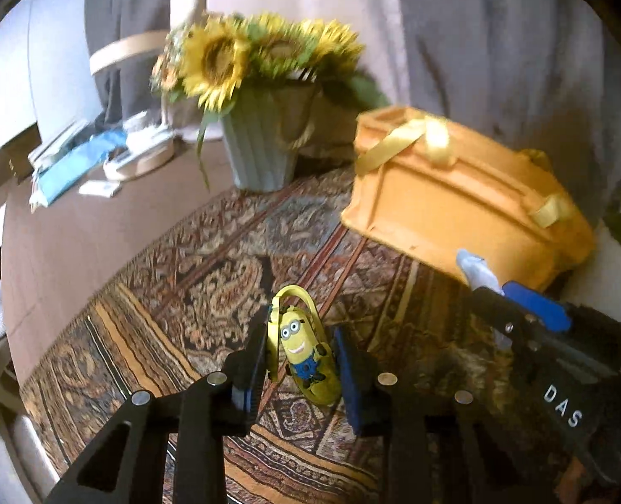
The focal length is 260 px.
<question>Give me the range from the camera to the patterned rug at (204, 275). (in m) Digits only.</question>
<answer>0.259</answer>
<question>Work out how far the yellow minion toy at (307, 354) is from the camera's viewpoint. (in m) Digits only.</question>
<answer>0.101</answer>
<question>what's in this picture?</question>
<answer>A black gripper is around a small yellow minion item over a patterned cloth, with a pot of sunflowers and an orange-yellow box with ribbons behind it.</answer>
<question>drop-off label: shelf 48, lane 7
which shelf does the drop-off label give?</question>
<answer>shelf 48</answer>
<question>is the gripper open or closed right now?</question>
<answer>It's partly closed, with the fingers on either side of the minion item.</answer>
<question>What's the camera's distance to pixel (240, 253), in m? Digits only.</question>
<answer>0.287</answer>
